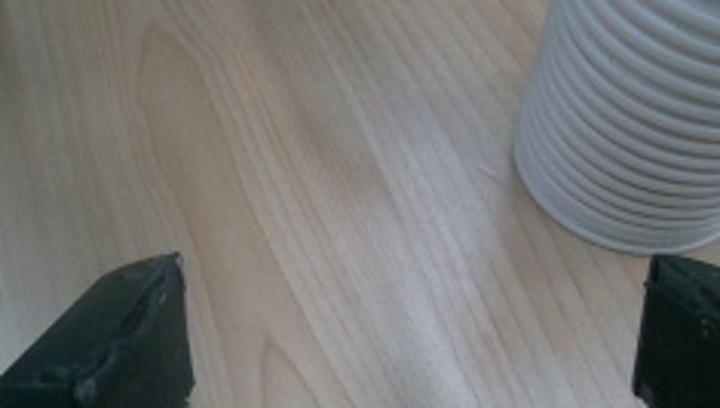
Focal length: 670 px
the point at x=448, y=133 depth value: 21.3 cm
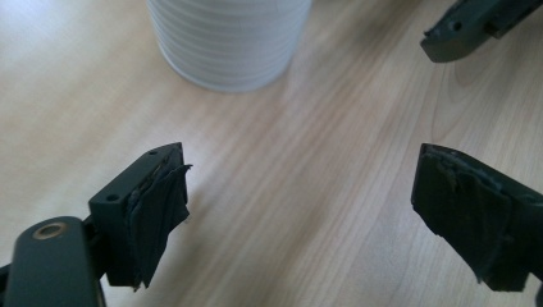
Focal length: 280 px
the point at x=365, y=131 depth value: 14.1 cm
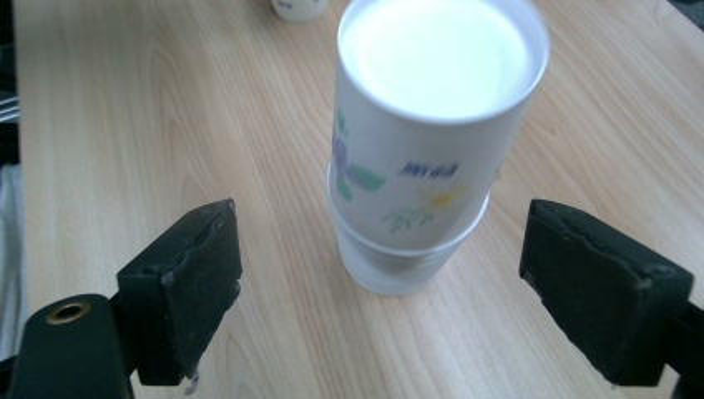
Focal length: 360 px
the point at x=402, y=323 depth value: 23.6 cm
